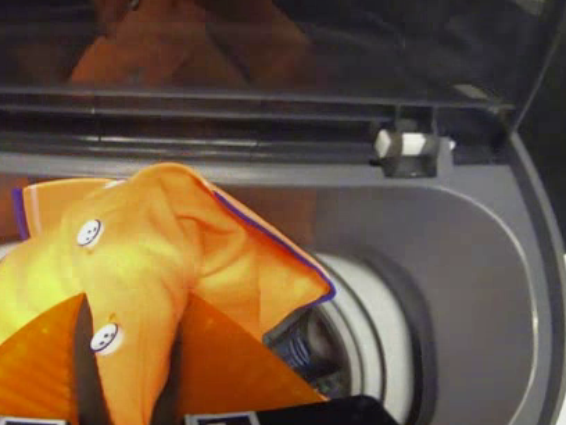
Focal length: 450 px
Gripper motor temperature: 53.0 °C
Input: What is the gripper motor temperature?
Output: The gripper motor temperature is 53.0 °C.
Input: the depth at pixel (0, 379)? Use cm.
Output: 8.3 centimeters.
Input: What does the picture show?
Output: A gripper with orange fingers holds an orange cloth with purple trim over the open top of what looks like a washing machine, with dark fabric inside the drum.
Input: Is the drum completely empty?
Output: No, there's fabric inside.
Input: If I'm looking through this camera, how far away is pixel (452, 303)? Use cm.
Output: 25.6 centimeters.
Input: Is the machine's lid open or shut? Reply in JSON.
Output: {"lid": "open"}
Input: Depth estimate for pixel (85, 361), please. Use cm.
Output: 10.2 centimeters.
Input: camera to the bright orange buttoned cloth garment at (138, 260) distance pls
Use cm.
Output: 12.9 centimeters.
